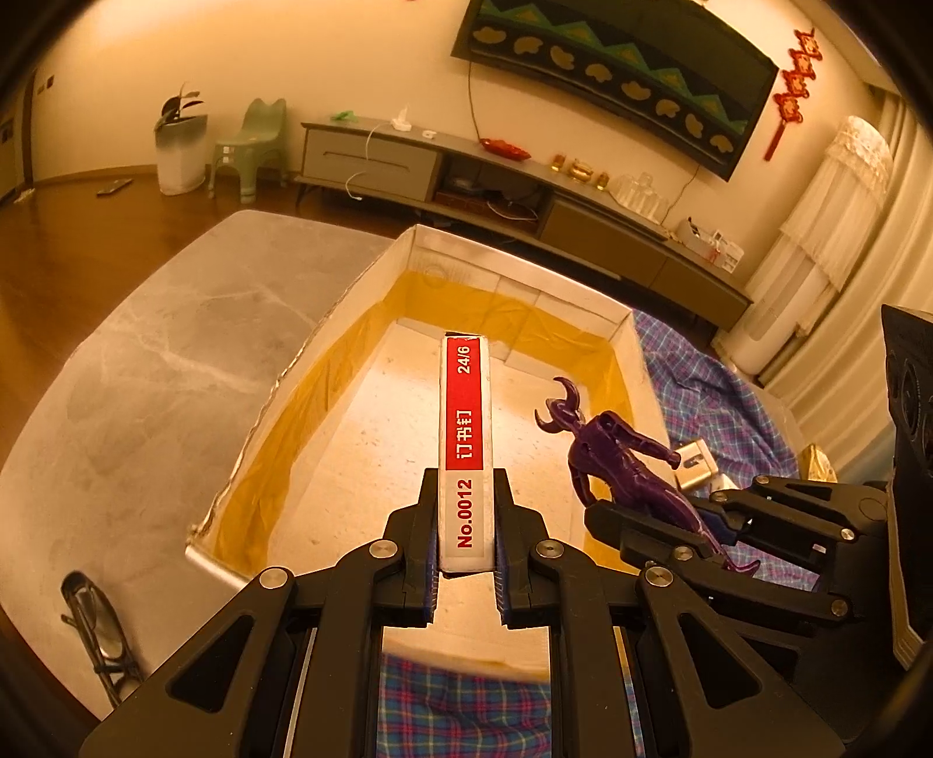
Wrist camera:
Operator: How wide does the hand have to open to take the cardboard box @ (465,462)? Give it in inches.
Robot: Probably around 0.5 inches.
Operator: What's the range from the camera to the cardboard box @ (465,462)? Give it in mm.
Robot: I'd estimate 94 millimeters.
